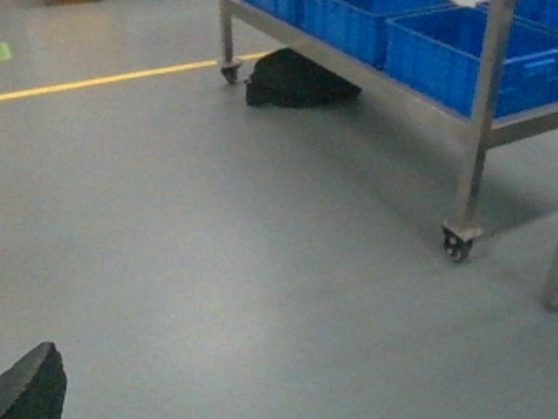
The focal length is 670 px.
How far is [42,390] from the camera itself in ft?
0.297

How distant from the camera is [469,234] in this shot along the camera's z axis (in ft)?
5.613

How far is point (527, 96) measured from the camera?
165.1 cm

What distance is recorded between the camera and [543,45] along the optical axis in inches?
71.12

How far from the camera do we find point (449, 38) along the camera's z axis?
6.668 ft

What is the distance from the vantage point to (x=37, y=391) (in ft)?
0.292

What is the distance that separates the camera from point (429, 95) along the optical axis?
1.765 m

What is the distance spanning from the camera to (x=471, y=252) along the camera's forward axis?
1809mm
